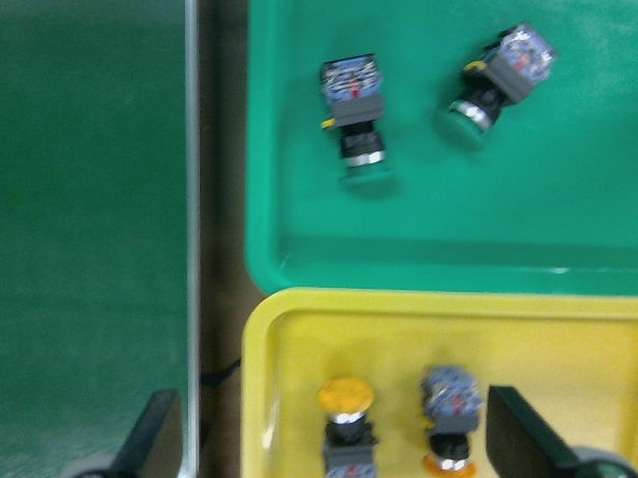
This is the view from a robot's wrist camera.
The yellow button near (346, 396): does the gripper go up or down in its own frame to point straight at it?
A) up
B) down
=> B)
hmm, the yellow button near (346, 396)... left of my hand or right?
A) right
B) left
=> A)
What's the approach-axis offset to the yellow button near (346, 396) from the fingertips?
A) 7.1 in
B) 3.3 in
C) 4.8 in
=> A)
